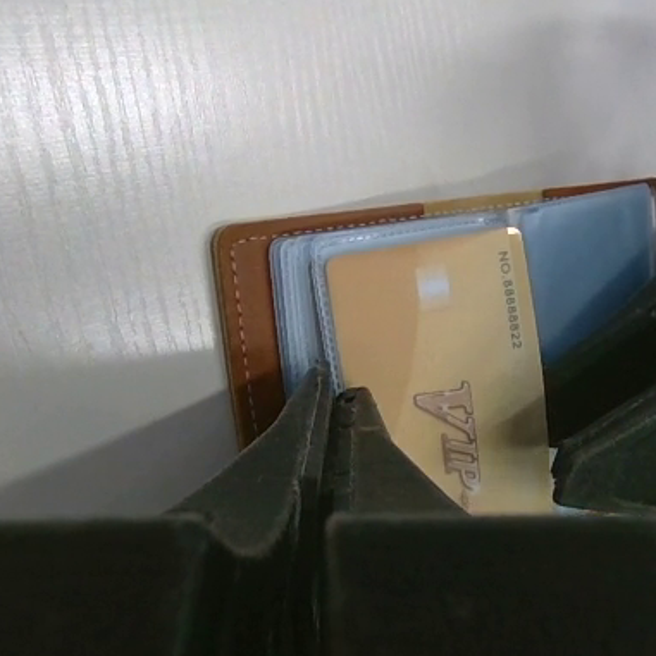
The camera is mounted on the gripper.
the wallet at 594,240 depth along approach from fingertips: 0.059 m.
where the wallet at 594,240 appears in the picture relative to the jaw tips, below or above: Above.
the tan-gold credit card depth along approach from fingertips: 0.019 m.
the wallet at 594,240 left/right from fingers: 0.069 m right.
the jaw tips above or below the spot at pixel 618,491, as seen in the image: Above.
